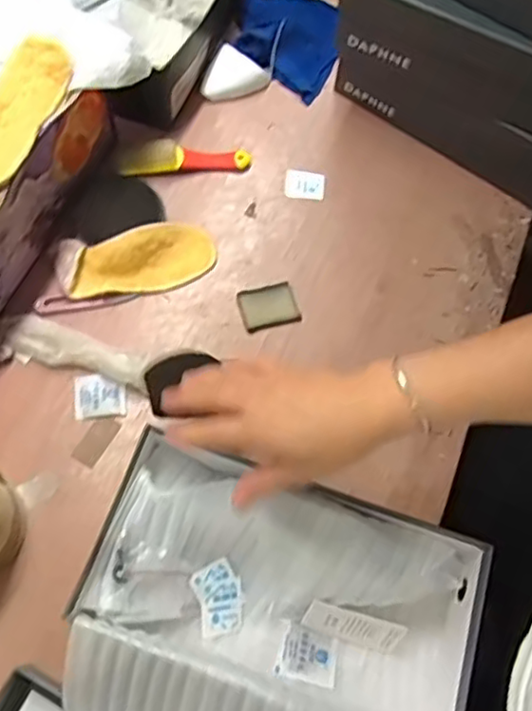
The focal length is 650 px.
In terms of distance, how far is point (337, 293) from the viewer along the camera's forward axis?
2.280ft

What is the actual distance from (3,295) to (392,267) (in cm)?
40.9

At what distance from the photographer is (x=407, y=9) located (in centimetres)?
61.3

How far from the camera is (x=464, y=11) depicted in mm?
593

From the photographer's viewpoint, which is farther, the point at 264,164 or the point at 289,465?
the point at 264,164

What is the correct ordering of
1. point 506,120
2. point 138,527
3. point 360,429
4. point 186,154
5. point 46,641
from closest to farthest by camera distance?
point 360,429
point 138,527
point 46,641
point 506,120
point 186,154

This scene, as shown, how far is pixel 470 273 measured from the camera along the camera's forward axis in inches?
27.80

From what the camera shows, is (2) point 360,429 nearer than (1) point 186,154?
Yes

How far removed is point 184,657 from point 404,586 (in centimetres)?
17.5

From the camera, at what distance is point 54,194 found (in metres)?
0.654

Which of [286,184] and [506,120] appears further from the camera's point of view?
[286,184]

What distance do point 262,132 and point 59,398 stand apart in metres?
0.388

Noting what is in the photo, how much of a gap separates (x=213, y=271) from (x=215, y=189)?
0.348 ft

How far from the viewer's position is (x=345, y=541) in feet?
1.727

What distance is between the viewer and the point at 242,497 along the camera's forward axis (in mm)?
453

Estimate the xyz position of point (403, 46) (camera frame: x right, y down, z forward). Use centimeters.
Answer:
(14.2, -32.1, 64.8)

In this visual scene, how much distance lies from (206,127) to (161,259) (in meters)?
0.194

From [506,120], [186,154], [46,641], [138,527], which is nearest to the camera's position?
[138,527]

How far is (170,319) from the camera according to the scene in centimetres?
67.7

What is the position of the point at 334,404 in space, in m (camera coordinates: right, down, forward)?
(0.046, 0.032, 0.433)

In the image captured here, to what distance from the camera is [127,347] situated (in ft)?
2.163

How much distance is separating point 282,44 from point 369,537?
59.4 centimetres

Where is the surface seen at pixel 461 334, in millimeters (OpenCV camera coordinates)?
(206, -23, 683)
